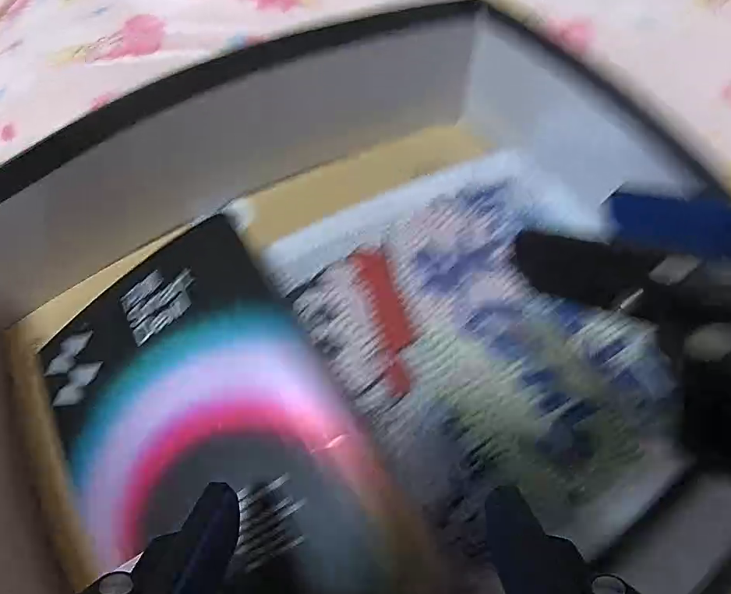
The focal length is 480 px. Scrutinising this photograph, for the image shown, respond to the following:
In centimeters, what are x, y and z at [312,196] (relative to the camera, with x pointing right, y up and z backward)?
(-2.5, 5.0, -23.2)

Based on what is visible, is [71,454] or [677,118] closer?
[71,454]

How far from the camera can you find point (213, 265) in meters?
0.17

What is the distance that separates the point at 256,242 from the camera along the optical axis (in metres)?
0.22

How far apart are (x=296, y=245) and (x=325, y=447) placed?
0.09 m

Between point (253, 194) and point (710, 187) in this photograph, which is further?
point (253, 194)

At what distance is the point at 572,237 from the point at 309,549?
109mm

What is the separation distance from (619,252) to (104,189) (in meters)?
0.18

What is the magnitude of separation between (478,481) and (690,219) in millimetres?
111

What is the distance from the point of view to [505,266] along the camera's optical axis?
0.630 ft

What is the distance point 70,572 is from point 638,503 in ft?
0.73

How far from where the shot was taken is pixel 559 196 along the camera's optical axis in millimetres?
219

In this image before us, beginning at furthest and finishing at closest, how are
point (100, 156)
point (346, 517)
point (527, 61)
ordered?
point (527, 61) > point (100, 156) > point (346, 517)

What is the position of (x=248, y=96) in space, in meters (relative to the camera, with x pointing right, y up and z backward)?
(-0.047, 0.085, -0.185)

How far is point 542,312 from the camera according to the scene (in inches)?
7.19

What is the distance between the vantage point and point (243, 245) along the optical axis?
171 millimetres

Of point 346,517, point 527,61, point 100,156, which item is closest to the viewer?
point 346,517

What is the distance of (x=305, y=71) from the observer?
19.0cm

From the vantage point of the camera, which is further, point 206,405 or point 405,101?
point 405,101

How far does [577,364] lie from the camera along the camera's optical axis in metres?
0.17

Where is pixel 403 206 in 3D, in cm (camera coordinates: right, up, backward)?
(1.6, 3.9, -20.4)

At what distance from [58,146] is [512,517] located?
0.19 metres

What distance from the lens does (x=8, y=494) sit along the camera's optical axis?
136mm
